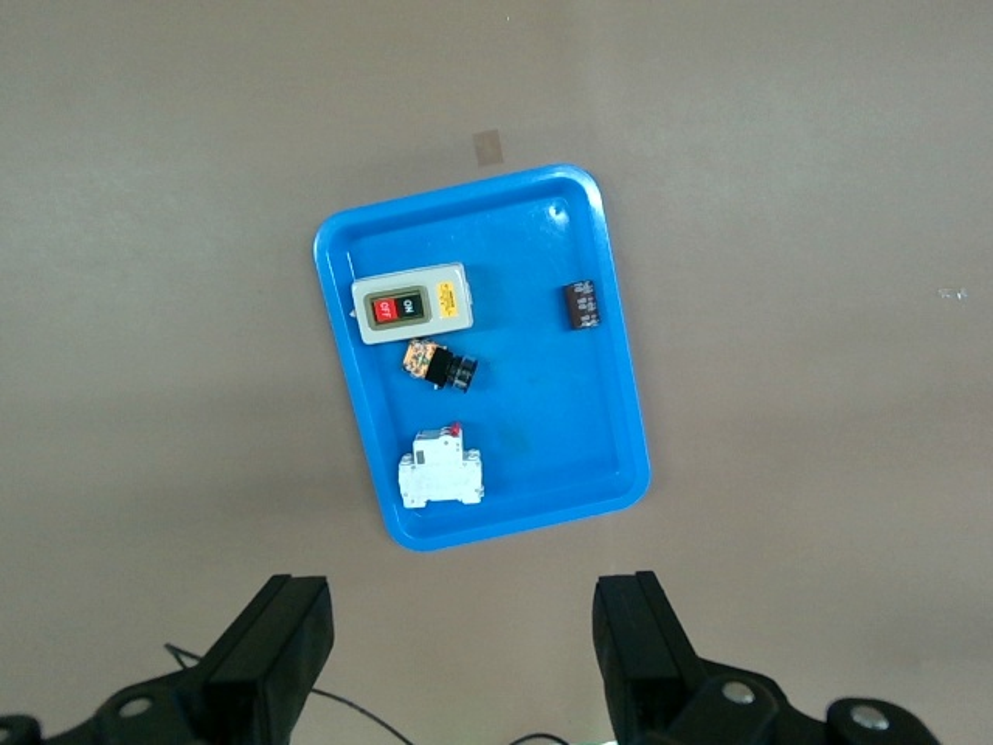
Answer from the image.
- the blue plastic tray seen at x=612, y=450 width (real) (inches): 10.4
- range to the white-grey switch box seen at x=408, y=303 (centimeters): 52.3
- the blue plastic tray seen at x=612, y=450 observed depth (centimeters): 60.8
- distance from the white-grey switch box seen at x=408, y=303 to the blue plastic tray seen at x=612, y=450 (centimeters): 25.2
